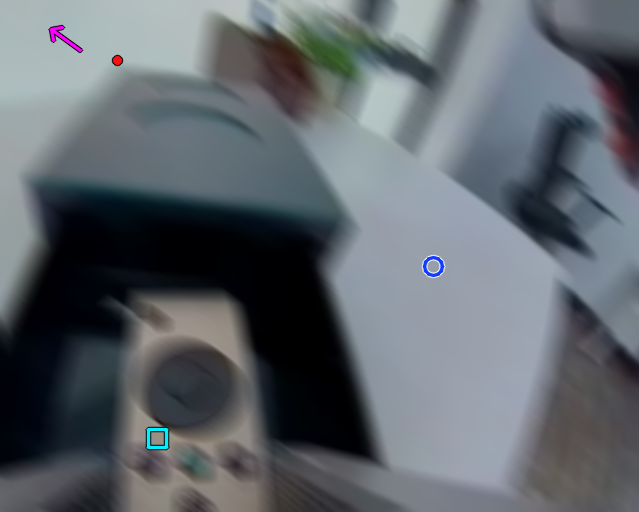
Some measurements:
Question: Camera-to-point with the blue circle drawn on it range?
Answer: 32.4 centimetres.

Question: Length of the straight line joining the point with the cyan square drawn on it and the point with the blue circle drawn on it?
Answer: 28.9 centimetres.

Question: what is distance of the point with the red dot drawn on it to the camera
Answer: 64.0 centimetres.

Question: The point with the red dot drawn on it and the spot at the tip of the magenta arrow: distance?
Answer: 17.6 centimetres.

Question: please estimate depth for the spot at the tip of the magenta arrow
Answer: 47.8 centimetres.

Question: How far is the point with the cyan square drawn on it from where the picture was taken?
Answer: 8.3 centimetres.

